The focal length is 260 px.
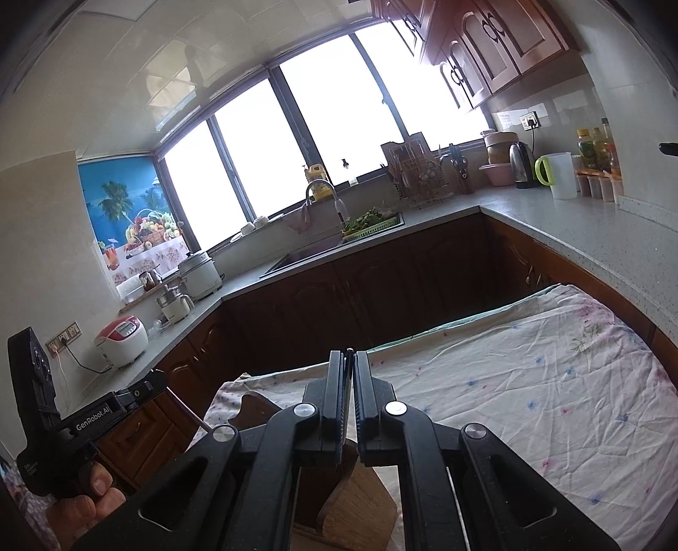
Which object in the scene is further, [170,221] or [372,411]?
[170,221]

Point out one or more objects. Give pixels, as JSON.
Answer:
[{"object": "slim utensil", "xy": [348, 382]}]

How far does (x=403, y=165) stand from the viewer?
1.288 meters

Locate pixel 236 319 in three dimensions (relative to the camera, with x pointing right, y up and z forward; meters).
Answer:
(-0.634, -0.166, 1.437)

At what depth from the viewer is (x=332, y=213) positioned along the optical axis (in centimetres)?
162.1

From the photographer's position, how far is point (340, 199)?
1571mm

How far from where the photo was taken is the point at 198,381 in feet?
3.519

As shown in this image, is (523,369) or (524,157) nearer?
(523,369)

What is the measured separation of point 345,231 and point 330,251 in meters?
0.185

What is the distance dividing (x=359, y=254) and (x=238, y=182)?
4.459 feet

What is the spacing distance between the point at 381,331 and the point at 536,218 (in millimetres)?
916

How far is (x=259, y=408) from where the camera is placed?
17.6 cm

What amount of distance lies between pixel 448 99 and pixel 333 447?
6.561 feet

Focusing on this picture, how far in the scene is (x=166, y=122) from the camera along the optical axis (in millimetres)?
1498

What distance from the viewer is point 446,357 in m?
0.378

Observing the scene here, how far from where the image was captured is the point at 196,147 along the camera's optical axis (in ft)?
5.783

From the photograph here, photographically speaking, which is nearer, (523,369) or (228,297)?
(523,369)

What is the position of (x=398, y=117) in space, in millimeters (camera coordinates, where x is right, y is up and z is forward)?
(370, 1183, 1472)
